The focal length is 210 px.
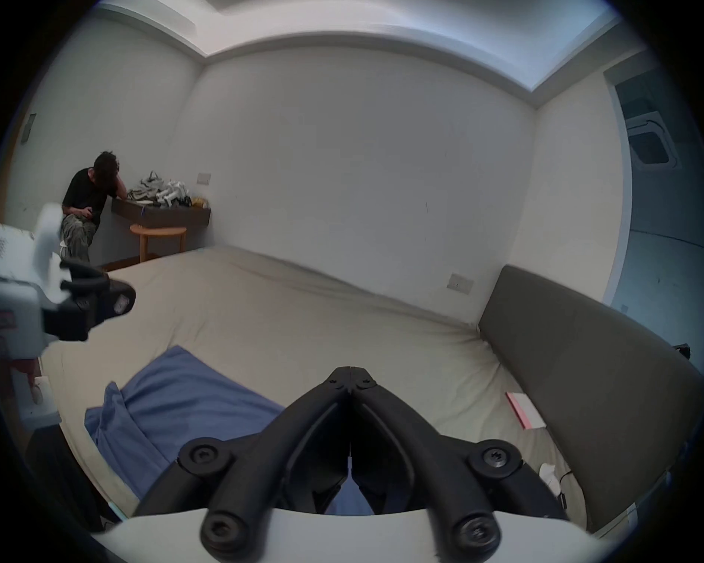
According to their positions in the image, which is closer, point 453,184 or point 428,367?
point 428,367

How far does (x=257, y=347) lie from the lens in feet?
1.95

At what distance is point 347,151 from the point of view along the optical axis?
1.21 metres

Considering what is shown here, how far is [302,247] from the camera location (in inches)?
55.65

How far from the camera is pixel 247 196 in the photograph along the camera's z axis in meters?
1.39

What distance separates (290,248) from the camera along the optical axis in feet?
4.69

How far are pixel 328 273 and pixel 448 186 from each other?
0.99 m

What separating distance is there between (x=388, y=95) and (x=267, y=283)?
1459mm

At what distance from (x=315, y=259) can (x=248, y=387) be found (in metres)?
1.06

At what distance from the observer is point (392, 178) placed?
121.7cm

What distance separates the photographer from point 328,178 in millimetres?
1274

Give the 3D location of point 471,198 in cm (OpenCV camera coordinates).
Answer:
(77.5, -53.8, 116.3)

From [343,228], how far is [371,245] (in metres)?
0.21

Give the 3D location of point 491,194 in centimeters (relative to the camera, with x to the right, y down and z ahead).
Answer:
(92.7, -57.7, 112.8)

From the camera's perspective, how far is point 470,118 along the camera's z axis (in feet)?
3.32

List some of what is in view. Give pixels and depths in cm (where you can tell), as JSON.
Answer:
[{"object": "pink box", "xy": [523, 416]}, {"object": "wooden stool", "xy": [158, 233]}, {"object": "person", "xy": [88, 202]}, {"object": "shirt", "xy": [182, 393], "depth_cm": 33.5}, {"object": "grey headboard", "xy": [594, 380]}]

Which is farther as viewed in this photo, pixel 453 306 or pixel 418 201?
pixel 453 306
